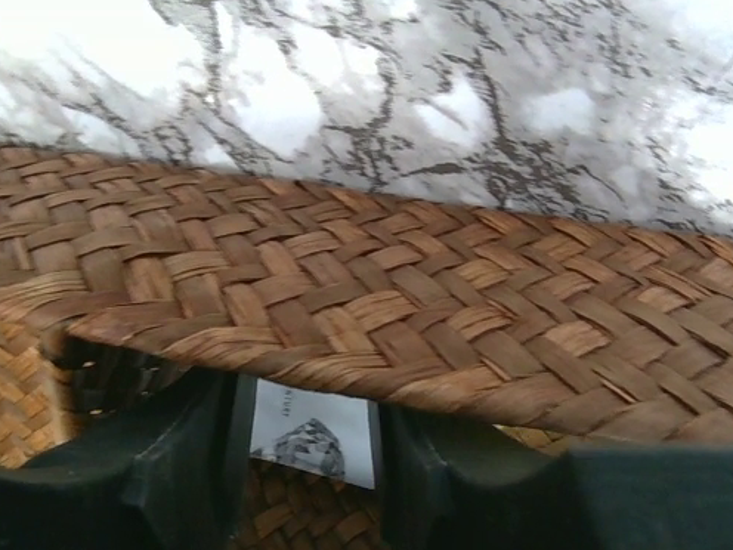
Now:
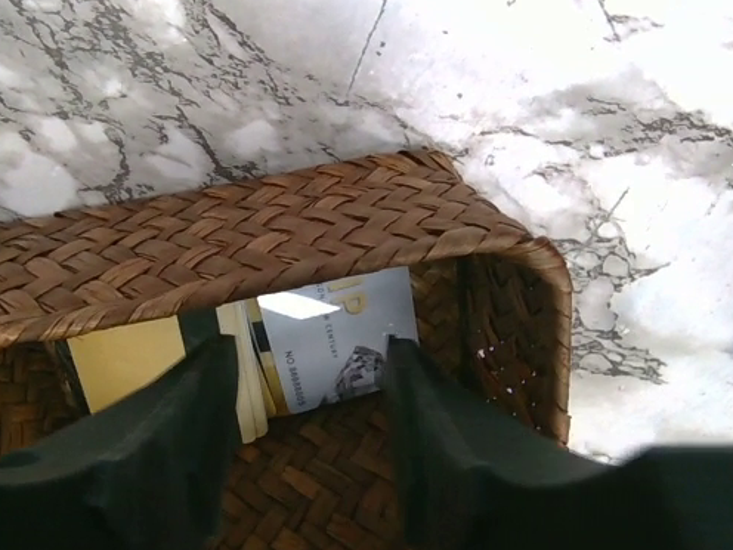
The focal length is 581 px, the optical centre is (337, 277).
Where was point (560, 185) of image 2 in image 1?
out of view
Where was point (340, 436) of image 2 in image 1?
hidden
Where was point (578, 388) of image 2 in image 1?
out of view
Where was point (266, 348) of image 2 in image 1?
hidden
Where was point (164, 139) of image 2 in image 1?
[446, 87]
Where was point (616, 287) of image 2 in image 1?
out of view
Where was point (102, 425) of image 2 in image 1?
on the gripper
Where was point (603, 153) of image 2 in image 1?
out of view
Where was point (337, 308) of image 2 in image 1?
hidden
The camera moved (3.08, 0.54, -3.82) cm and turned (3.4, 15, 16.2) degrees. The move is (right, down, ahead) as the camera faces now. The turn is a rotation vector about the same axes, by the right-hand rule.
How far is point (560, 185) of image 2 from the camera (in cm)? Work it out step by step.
Same point in image 1: out of view, so can't triangulate
Depth by eye ≈ 20.7 cm
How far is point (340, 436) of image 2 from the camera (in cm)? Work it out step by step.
Same point in image 1: hidden, so can't triangulate
Depth by eye ≈ 20.8 cm
